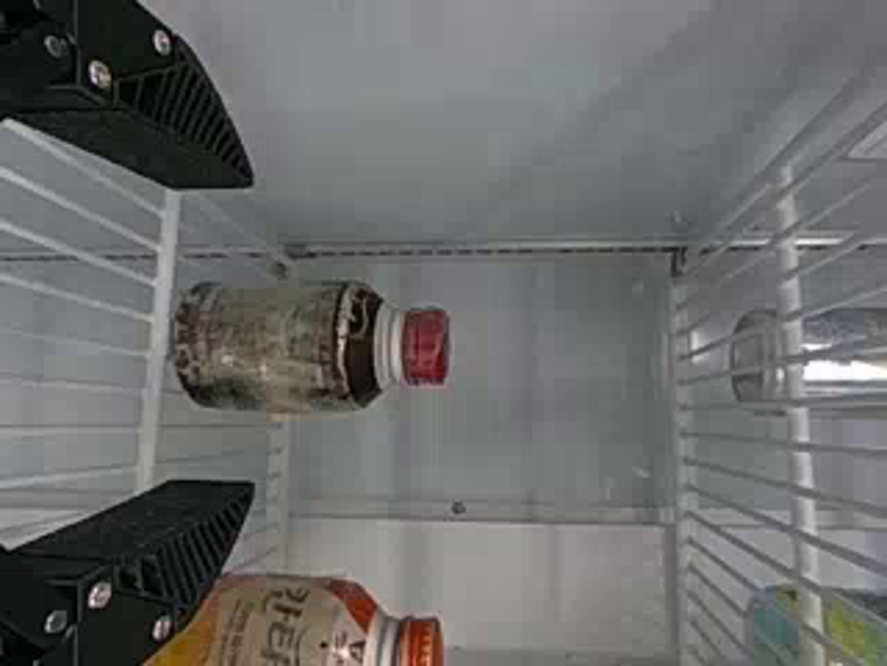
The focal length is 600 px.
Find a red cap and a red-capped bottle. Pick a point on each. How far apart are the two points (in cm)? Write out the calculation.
Red cap: pixel (428, 323), depth ≈ 28.7 cm
Red-capped bottle: pixel (306, 348), depth ≈ 27.1 cm
Difference across the image ≈ 5.5 cm
Depth difference = 28.7 - 27.1 = 1.6 cm
Straight-line distance = sqrt(difference across the image^2 + depth difference^2) = sqrt(5.5^2 + 1.6^2) = 5.7 cm
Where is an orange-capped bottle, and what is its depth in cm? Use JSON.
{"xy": [275, 620], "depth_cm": 26.1}
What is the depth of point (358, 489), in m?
0.443
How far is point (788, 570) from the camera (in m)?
0.240
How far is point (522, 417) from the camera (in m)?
0.436
